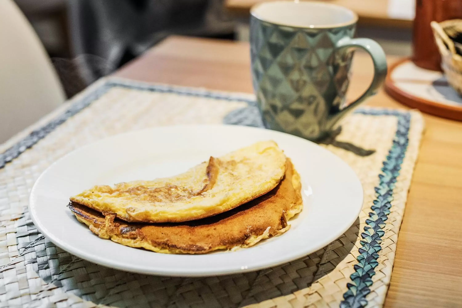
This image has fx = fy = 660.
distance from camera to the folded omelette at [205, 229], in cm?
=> 42.3 centimeters
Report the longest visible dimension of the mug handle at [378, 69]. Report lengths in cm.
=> 7.4 centimeters
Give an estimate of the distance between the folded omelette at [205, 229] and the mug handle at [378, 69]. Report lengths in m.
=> 0.231 meters
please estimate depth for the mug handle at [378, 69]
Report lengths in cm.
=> 56.0 centimeters
